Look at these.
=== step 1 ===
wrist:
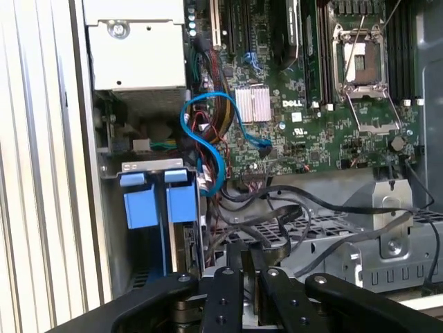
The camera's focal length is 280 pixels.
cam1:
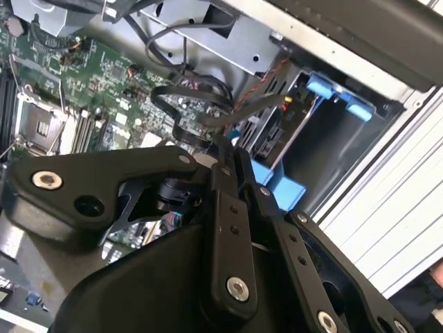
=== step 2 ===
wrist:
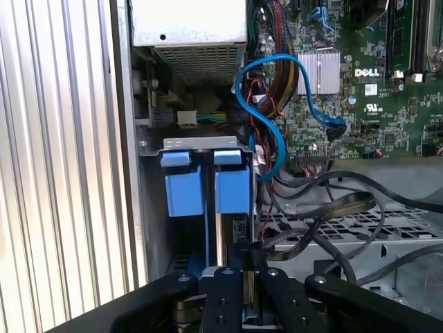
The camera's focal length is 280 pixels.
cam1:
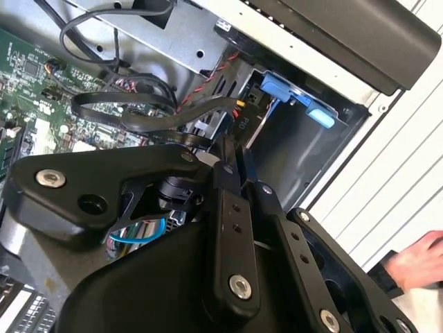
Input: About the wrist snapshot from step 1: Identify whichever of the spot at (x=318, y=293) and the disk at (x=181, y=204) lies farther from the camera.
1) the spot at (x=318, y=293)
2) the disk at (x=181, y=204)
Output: 2
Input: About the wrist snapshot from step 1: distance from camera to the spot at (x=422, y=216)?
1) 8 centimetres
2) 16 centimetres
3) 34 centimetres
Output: 3
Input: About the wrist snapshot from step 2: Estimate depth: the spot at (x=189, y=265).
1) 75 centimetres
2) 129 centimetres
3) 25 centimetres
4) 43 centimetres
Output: 3
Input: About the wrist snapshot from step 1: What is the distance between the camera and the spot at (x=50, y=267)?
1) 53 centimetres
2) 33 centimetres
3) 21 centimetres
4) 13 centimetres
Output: 2
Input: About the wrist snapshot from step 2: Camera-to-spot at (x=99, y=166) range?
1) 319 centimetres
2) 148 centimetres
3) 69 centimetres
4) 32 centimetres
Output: 4
